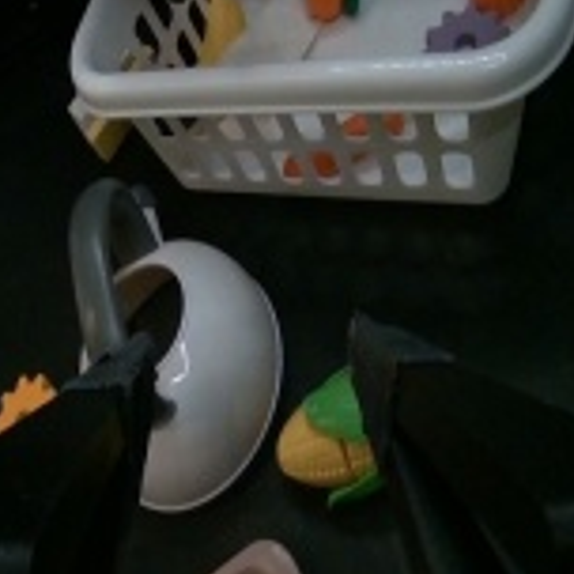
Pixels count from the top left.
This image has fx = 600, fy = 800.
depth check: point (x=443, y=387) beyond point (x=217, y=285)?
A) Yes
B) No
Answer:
B
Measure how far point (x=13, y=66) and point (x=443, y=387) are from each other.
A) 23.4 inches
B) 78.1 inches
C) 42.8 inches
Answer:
A
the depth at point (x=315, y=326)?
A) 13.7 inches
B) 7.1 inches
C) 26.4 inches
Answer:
A
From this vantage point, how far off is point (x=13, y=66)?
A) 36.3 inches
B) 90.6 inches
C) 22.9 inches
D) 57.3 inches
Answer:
C
